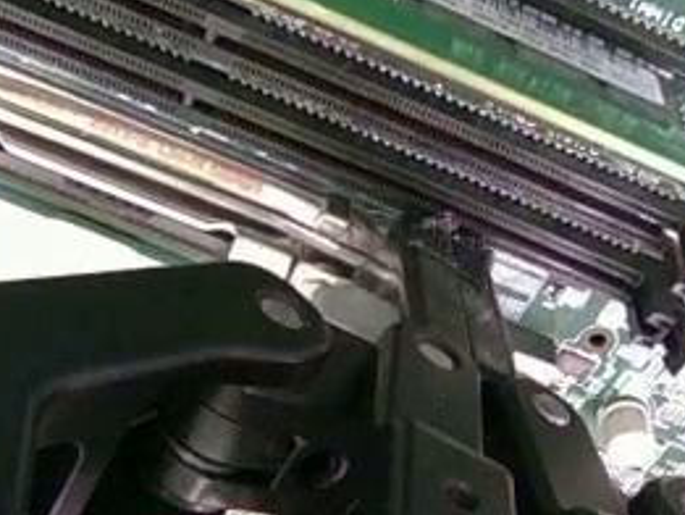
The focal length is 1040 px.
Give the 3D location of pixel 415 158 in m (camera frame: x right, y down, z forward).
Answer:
(0.011, -0.014, 0.151)

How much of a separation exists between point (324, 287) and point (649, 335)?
0.153 ft

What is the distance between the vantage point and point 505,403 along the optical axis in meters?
0.126

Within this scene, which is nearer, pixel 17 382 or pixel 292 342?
pixel 17 382

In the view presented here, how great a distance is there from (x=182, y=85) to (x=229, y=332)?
0.158ft

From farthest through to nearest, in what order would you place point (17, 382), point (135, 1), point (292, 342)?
point (135, 1) → point (292, 342) → point (17, 382)

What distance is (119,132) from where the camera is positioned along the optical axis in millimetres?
152

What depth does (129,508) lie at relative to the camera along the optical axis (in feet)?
0.365

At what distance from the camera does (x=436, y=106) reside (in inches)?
5.63

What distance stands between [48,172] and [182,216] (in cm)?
2.1

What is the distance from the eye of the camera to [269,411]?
0.111 m

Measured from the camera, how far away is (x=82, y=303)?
0.103 meters

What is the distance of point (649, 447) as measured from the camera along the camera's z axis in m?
0.168

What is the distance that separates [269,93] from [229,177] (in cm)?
1.4

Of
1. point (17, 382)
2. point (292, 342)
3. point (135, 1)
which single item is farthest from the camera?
point (135, 1)

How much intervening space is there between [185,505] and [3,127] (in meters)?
0.067

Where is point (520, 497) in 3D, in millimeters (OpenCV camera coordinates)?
(19, 26, 112)

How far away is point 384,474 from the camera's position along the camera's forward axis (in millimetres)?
94

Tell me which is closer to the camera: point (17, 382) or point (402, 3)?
point (17, 382)

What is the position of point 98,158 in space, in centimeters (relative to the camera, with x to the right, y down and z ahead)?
(-3.6, -1.4, 15.4)

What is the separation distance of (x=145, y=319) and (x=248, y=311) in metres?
0.013

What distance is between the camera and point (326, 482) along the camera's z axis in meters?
0.114
